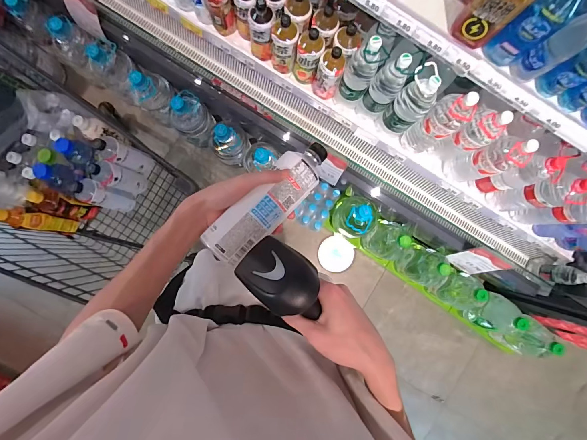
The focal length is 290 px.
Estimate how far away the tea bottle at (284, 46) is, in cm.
93.4
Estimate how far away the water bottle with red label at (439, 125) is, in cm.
90.3
